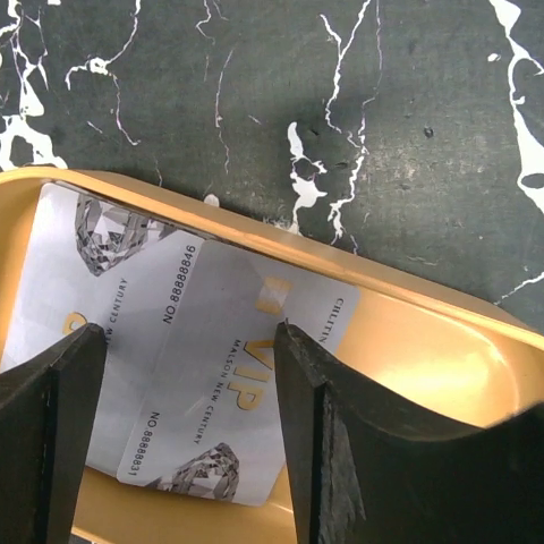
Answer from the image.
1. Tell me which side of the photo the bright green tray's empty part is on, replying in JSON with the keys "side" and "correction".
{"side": "right", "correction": "The tray is yellow-orange, not bright green."}
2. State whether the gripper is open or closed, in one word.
Open
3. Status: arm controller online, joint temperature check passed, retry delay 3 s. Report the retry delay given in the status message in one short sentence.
The retry delay is 3 s.
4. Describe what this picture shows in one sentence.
Two black gripper fingers are positioned over silver cards lying in a yellow-orange tray on a dark surface with white marble-like veins.
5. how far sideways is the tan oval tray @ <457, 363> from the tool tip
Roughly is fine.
3 in to the right
